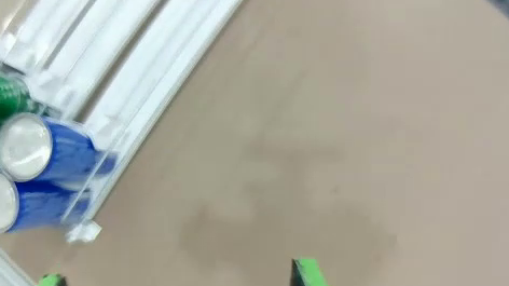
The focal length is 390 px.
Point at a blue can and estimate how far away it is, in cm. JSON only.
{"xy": [37, 148], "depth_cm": 27.6}
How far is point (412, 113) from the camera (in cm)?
35.9
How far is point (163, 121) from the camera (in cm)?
40.4
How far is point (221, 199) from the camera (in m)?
0.393
